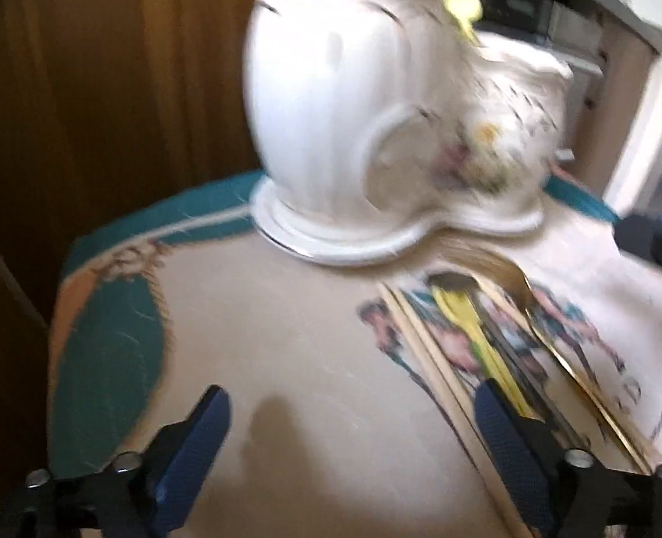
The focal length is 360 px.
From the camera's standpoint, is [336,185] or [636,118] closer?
[336,185]

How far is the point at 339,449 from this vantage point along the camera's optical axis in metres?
0.121

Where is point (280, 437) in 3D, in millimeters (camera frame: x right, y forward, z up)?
(-20, 124, -64)

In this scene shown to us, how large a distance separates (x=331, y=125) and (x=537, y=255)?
16.1 centimetres

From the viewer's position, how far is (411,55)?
108 mm

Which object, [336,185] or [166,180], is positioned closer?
[336,185]

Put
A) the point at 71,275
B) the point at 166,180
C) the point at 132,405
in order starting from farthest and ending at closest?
the point at 166,180 > the point at 71,275 > the point at 132,405

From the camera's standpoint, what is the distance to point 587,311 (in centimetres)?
16.9

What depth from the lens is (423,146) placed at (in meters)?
0.137

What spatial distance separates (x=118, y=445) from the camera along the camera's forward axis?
4.50 inches

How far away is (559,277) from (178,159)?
1.243ft

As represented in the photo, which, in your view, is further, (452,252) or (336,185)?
(452,252)

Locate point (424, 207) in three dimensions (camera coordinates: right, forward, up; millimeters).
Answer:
(50, 186, 34)

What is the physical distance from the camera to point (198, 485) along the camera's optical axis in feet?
0.257

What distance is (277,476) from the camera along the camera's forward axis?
113 mm

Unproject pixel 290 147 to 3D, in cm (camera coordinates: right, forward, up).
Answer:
(-1.7, 13.8, 4.9)

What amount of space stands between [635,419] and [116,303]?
27.7 cm

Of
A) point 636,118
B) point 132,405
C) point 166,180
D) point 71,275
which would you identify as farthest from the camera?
point 636,118

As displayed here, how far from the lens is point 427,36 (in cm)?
10.7

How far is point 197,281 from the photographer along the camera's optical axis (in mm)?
178

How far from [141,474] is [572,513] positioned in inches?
3.64

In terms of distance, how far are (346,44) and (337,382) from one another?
0.129m

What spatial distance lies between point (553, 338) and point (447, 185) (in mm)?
98
